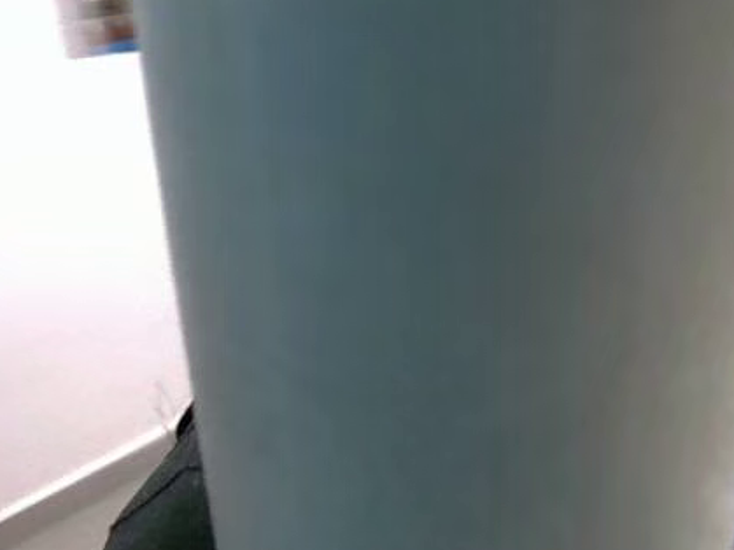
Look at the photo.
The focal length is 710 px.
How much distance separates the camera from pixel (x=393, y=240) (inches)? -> About 1.7 inches from the camera.
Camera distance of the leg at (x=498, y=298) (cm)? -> Its depth is about 4.3 centimetres.
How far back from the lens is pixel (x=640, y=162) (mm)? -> Its depth is about 41 millimetres.
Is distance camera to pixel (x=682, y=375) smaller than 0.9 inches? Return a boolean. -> False
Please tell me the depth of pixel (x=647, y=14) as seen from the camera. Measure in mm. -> Estimated at 39 millimetres.
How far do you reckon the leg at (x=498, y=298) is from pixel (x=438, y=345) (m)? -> Somewhere around 0.005 metres.
